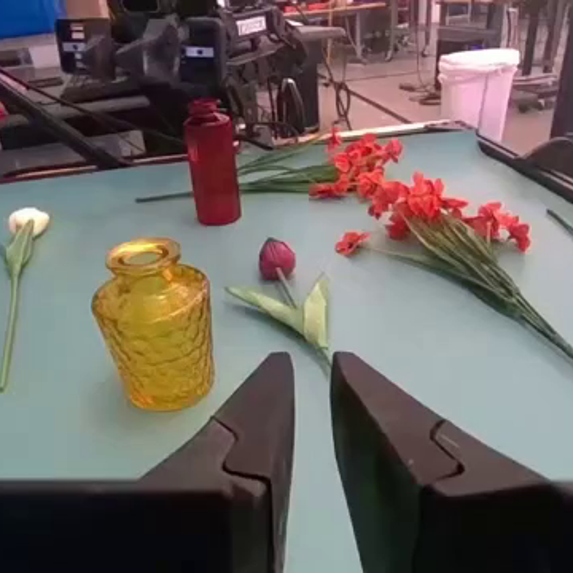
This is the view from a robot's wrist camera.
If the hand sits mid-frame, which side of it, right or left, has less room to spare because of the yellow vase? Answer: left
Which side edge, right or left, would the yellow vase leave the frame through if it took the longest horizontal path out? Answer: right
